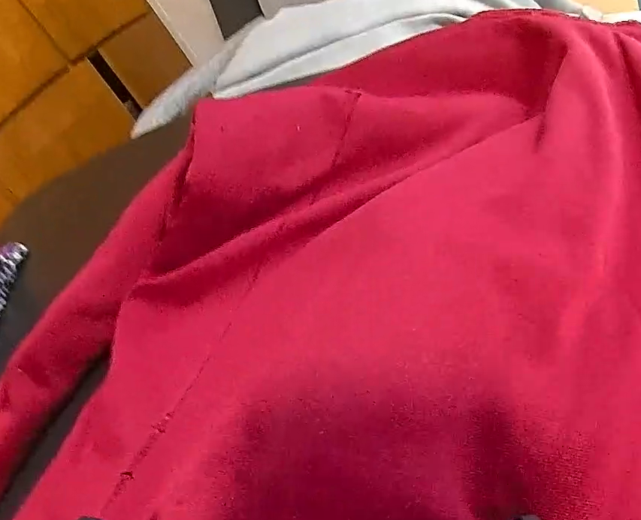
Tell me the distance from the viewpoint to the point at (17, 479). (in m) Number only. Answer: 0.204
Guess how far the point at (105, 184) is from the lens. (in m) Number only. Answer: 0.497
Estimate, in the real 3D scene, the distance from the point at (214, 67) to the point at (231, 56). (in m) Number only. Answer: 0.050
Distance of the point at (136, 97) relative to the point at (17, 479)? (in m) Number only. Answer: 1.307
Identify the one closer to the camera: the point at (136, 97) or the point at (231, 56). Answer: point at (231, 56)
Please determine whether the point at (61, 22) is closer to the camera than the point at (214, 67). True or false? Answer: false
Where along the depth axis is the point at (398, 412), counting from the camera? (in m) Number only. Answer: 0.127
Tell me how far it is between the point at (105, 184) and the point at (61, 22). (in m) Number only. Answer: 0.977
